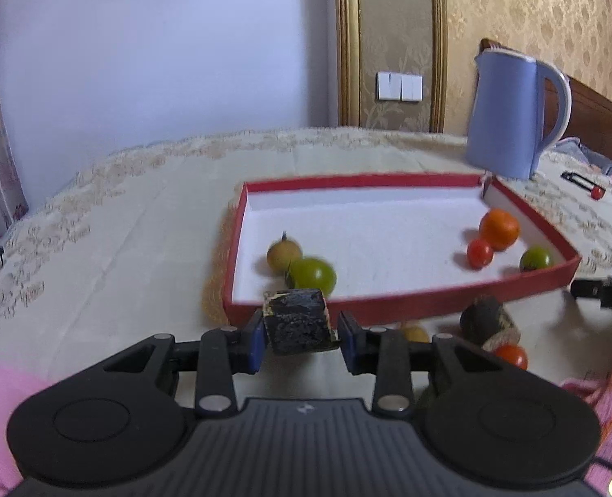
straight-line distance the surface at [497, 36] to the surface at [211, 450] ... 1.486 m
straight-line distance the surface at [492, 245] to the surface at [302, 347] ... 0.239 m
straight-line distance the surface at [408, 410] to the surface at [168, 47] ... 1.042 m
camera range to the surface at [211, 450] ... 0.046 m
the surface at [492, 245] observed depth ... 0.267 m
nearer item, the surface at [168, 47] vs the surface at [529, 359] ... The surface at [529, 359]
